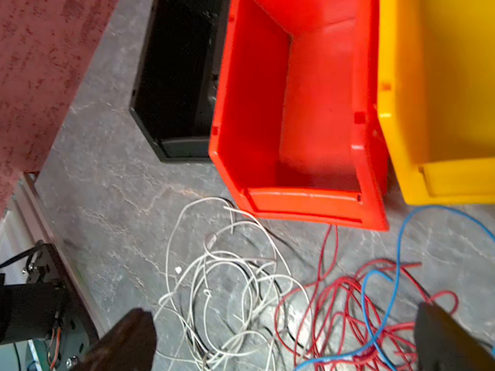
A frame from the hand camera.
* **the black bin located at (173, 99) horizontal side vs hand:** Left
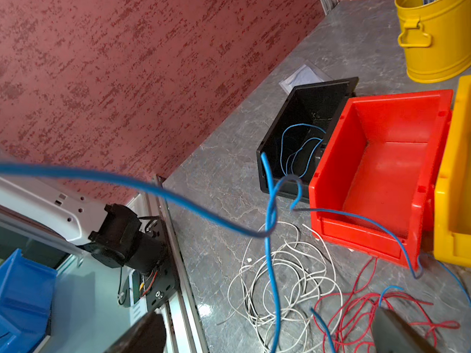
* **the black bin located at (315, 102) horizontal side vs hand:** Right
